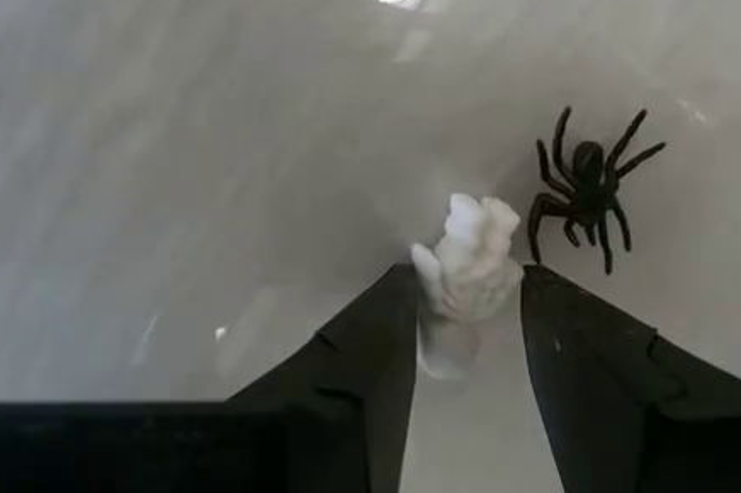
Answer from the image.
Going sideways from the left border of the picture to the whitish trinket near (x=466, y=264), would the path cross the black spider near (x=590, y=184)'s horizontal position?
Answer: no
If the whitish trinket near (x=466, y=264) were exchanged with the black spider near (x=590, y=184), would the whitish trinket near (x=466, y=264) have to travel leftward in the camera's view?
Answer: no
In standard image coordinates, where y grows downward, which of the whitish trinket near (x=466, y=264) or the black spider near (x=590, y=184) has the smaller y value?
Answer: the black spider
